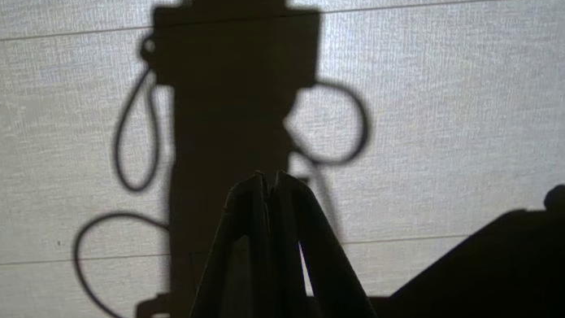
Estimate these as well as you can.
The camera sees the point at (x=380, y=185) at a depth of 47.0 centimetres.
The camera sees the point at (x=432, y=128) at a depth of 45.8 centimetres.
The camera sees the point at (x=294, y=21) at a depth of 42.2 centimetres.
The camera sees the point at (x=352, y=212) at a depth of 47.5 centimetres.
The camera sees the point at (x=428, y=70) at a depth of 44.3 centimetres.
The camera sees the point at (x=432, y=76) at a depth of 44.4 centimetres.
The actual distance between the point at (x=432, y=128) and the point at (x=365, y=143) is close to 5.5 centimetres.
